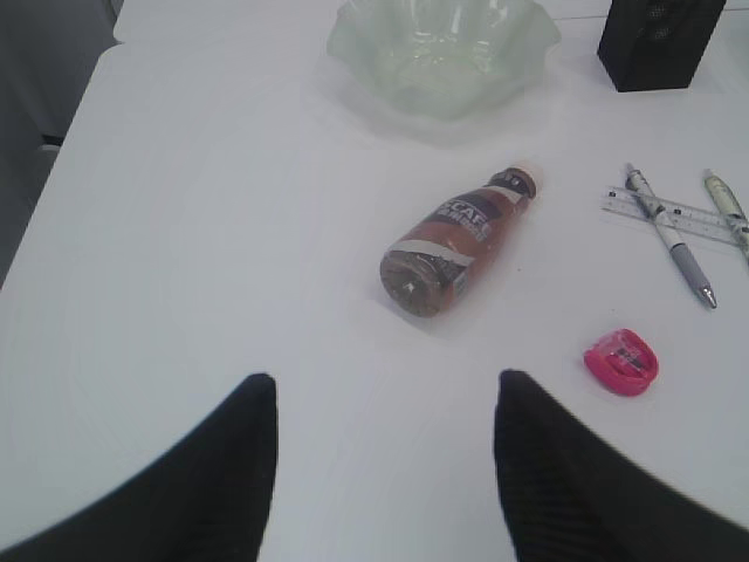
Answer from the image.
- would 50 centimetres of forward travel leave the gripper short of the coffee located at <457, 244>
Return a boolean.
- false
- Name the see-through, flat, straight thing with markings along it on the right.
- a clear ruler
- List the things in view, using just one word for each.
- bowl, bottle, pens, ruler, box, table, gripper
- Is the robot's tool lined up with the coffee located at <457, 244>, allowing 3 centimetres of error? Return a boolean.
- false
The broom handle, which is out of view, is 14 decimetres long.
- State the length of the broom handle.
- 14 decimetres
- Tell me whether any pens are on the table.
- Yes, there are pens on the table.
